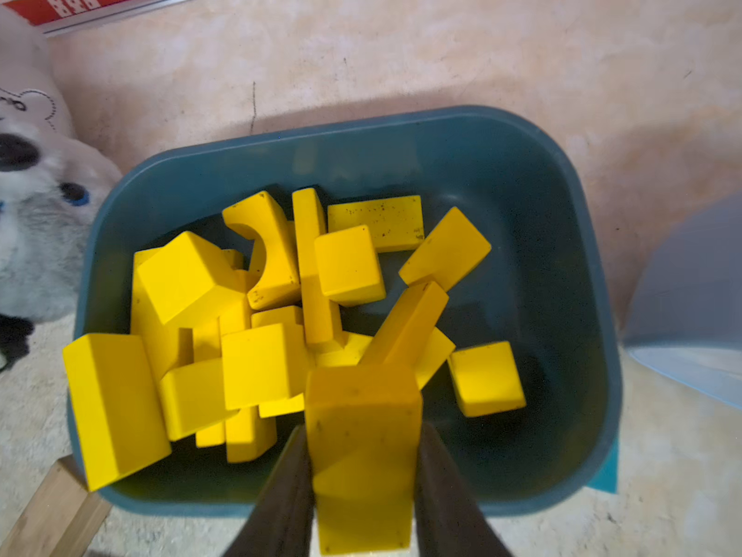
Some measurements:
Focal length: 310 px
(1) How far do the fingertips need to slide left or right to match up with the pale blue lid at (722, 298)? Reply in plain English.
Solution: 13.8 cm to the right, roughly.
(2) wrist view, how much up or down to line the jaws with the pale blue lid at (722, 298)? Reply in plain English.
Solution: About 2.6 cm up.
